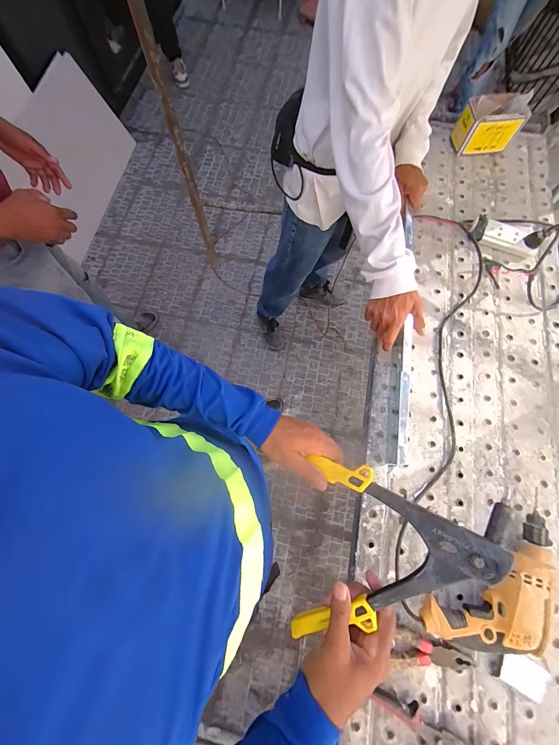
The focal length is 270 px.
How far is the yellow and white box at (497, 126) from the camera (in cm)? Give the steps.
Edges: (457, 154), (533, 90)
Actual span ≈ 25.8 cm
Span in pixels = √((533 - 457)² + (154 - 90)²) = 99 px
Depth = focal length × actual span / span in pixels = 270 × 25.8 / 99 = 70.4 cm
